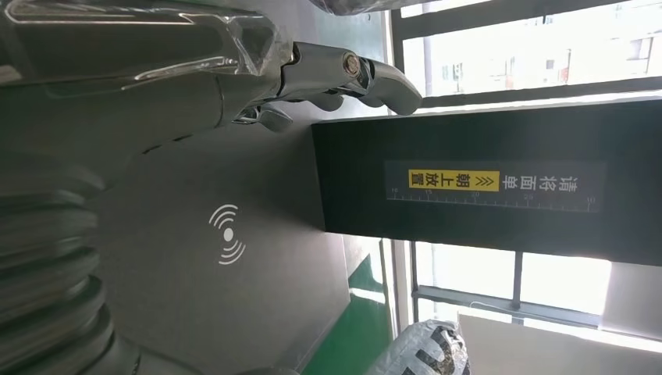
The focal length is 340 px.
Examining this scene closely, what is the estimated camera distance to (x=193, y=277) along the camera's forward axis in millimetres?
237

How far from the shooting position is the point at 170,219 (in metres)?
0.22

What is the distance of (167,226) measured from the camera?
0.22 m

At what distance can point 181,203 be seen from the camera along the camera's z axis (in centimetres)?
22.6
